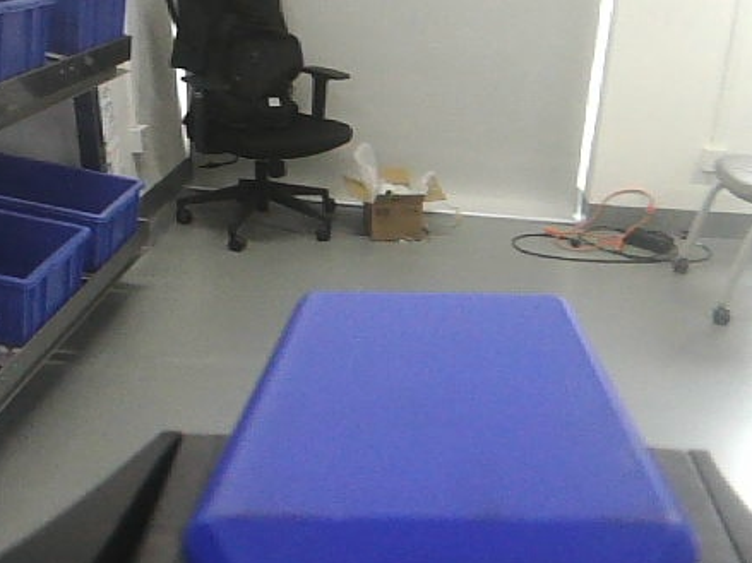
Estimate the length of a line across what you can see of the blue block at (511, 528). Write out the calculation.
Actual size ~ 4.2 cm
Edges: (187, 528), (689, 528)
Size in the image = 689 - 187 = 502 px
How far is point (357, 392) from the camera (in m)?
0.09
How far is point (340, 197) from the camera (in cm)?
332.2
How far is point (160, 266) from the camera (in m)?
2.80
